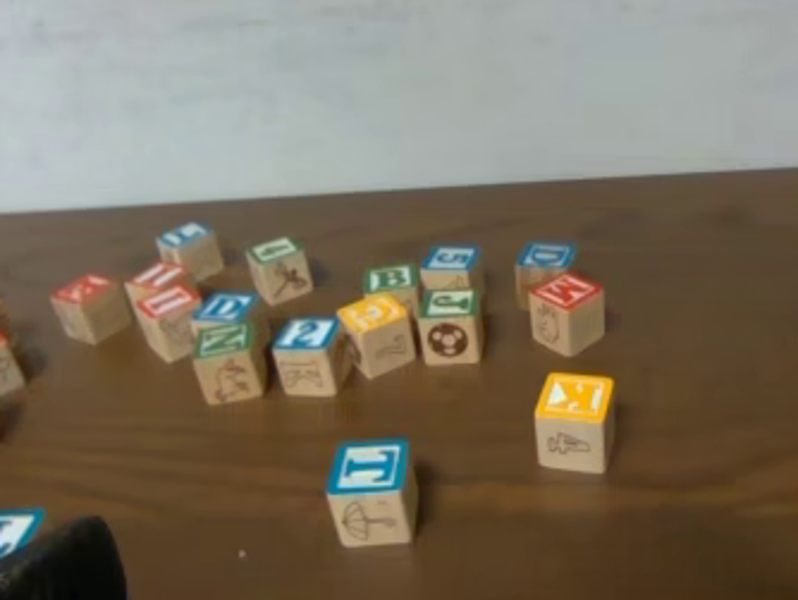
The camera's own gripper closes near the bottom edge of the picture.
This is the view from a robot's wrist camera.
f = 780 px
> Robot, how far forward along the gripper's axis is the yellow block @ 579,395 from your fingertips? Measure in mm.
About 216mm along the axis.
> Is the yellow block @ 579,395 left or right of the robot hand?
Confirmed: right.
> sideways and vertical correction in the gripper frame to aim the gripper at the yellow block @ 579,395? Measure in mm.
Shift 33mm right and 105mm down.
